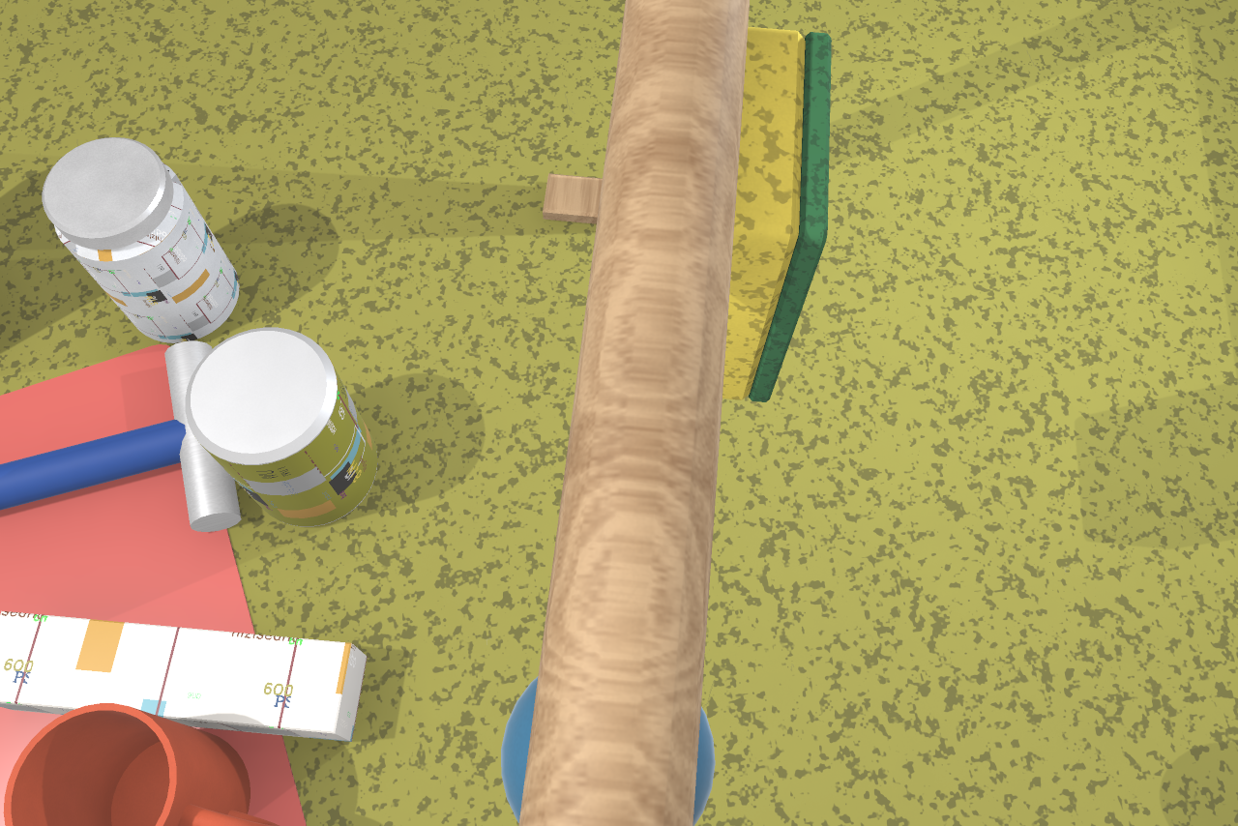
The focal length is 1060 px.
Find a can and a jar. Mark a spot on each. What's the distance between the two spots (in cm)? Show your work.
Can: at (282, 426), depth ≈ 50.9 cm
Jar: at (141, 238), depth ≈ 55.0 cm
Gap across the image ≈ 13.0 cm
Depth gap = 55.0 − 50.9 = 4.1 cm
Distance = √(gap across the image² + depth gap²) = √(13.0² + 4.1²) = 13.6 cm
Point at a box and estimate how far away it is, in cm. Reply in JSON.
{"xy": [182, 674], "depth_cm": 53.0}
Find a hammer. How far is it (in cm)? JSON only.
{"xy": [135, 458], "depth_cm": 59.3}
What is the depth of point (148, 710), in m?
0.522
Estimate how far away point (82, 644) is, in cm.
53.5
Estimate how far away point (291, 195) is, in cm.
69.1
